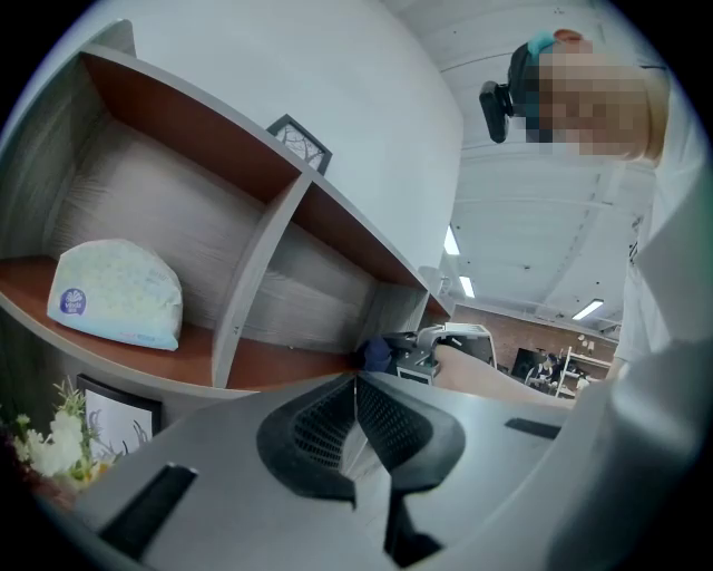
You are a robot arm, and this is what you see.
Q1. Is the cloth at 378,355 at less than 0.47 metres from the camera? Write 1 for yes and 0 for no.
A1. 1

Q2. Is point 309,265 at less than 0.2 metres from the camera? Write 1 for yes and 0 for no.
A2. 0

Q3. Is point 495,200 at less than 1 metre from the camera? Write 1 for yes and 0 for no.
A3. 0

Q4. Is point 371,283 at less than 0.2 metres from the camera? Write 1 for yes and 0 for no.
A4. 0

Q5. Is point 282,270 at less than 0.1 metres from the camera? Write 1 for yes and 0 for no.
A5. 0

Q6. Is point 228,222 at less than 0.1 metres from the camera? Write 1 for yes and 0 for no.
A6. 0

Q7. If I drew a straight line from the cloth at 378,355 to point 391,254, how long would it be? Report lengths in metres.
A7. 0.165

